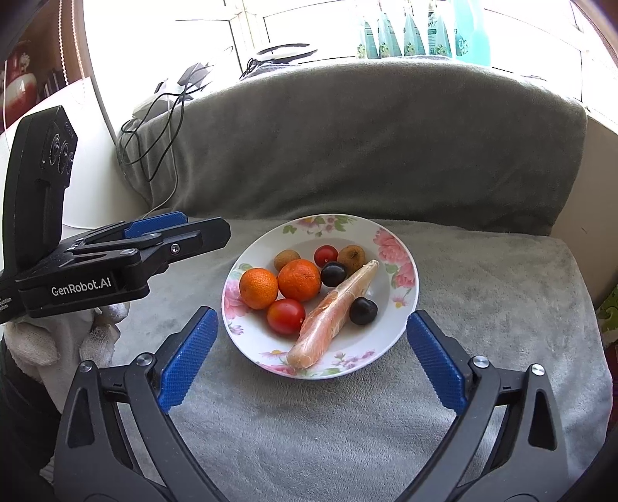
(1) how far is it the floral plate located at (402, 247) to the wrapped carrot located at (334, 315)
Roughly is fine.
Solution: 9cm
(2) I'm checking: the wrapped carrot located at (334, 315) further than 7cm from the camera? Yes or no?
Solution: Yes
(3) The grey blanket located at (483, 309) — depth? Roughly is fine.
Solution: 17cm
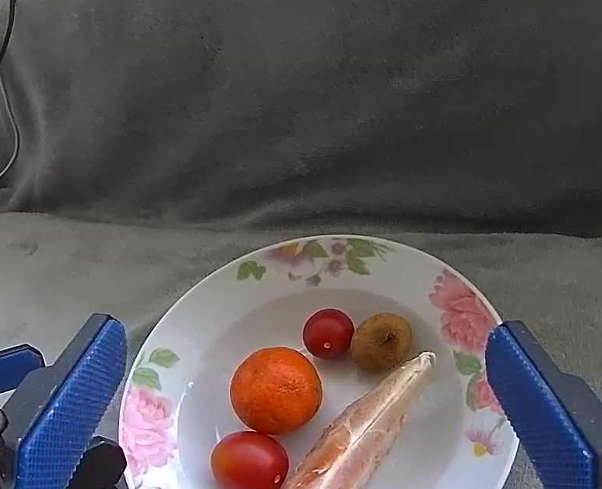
(4) how far is it the mandarin located at (277, 391) to the surface at (180, 117)
Roughly is fine.
Solution: 19cm
(5) I'm checking: the mandarin located at (277, 391) further than 40cm from the camera? Yes or no?
Solution: No
(6) The raw chicken strip located at (347, 468) — depth? Roughly is fine.
Solution: 16cm
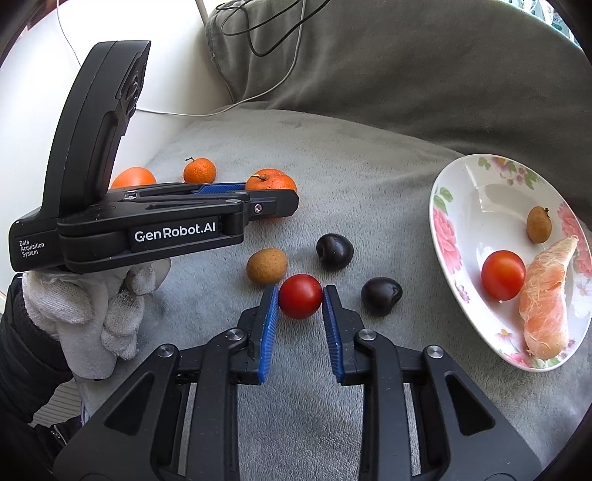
(7) how far is it the floral plate located at (459, 207) to the surface at (240, 306)
Roughly is fine.
Solution: 17cm
(8) I'm checking: the floral plate located at (459, 207) further than 6cm from the camera? Yes or no?
Solution: Yes
(9) The surface at (240, 306) — depth? Roughly is fine.
Solution: 14cm
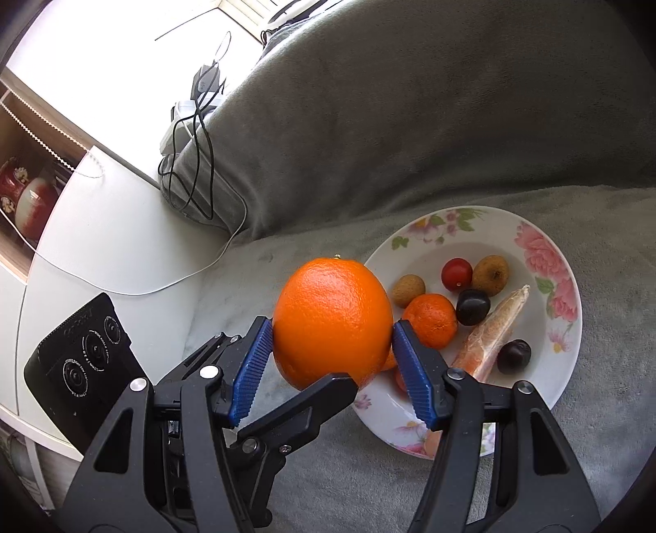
(10) how far is it the mandarin located at (431, 320) to the floral plate located at (471, 217)
Roughly is fine.
Solution: 8cm
(11) I'm checking: the large orange located at (332, 320) further than 6cm from the camera? Yes or no?
Solution: Yes
(12) The cherry tomato located at (456, 274) — depth? Roughly is fine.
Solution: 16cm
